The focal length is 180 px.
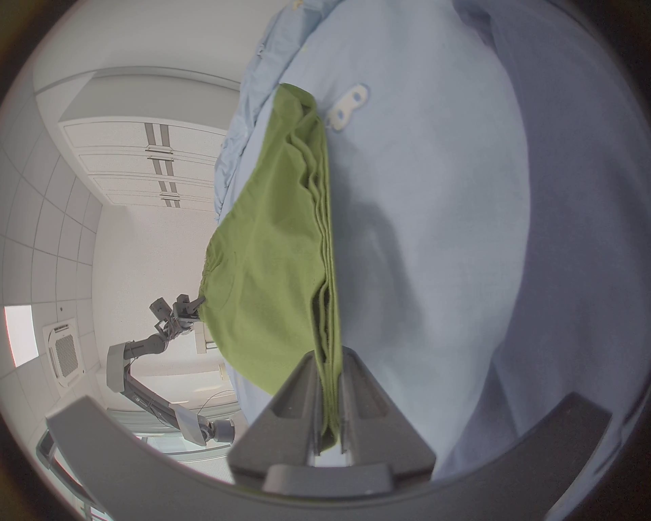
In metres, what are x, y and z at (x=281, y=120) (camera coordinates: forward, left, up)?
(0.151, 0.045, 0.147)

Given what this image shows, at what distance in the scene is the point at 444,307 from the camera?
2.36 inches

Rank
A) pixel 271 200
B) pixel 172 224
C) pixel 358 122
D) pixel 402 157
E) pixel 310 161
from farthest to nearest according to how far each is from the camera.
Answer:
pixel 172 224, pixel 271 200, pixel 310 161, pixel 358 122, pixel 402 157

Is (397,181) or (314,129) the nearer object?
(397,181)

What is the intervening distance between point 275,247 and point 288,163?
0.08m

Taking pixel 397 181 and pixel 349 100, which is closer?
pixel 397 181

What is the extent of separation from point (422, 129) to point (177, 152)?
5.655ft

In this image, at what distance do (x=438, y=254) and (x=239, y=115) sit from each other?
0.65 m

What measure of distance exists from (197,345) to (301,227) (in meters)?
3.71

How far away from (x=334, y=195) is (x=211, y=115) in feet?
4.77

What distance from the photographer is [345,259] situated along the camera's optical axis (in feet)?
0.35

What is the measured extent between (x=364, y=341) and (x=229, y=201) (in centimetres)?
75.2

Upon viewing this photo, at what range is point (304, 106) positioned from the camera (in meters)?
0.14

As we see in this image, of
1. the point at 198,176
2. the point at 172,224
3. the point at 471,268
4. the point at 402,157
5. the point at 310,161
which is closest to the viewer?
the point at 471,268

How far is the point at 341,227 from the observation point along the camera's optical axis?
11.2 centimetres

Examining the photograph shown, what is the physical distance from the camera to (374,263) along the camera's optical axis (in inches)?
3.55

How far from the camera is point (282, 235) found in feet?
0.47

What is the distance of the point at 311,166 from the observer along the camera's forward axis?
0.12m

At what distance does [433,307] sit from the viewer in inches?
2.50

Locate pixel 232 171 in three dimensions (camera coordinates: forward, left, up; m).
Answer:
(0.658, 0.401, 0.387)

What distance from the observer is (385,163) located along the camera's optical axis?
8.3cm

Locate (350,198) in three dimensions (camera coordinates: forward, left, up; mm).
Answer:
(105, -16, 39)

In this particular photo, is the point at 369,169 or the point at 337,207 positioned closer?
the point at 369,169
